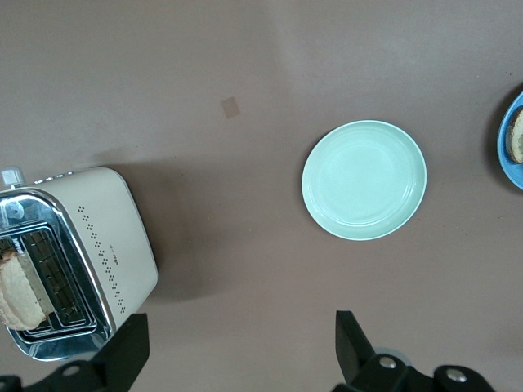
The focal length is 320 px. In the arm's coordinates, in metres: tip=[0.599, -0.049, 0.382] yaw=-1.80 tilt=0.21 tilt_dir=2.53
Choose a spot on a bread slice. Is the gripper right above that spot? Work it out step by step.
Bread slice: pixel (20, 294)
Where the gripper would land: (275, 171)
Gap right in the picture: about -0.313 m
Gap up in the picture: about -0.115 m
Picture right, in the arm's axes = (cos(yaw), sin(yaw)) = (cos(-1.80), sin(-1.80)) = (-0.227, -0.974)
Picture up, in the arm's axes = (-sin(yaw), cos(yaw)) = (0.974, -0.227)
Move = gap right * picture right + gap up * picture up = -0.313 * (-0.227, -0.974) + (-0.115) * (0.974, -0.227) = (-0.041, 0.331) m
New position = tip + move = (0.599, -0.049) + (-0.041, 0.331) = (0.558, 0.282) m
Distance to move = sqrt((-0.041)^2 + 0.331^2) = 0.334 m
Lined up (within 0.02 m)? 0.334 >= 0.02, so no
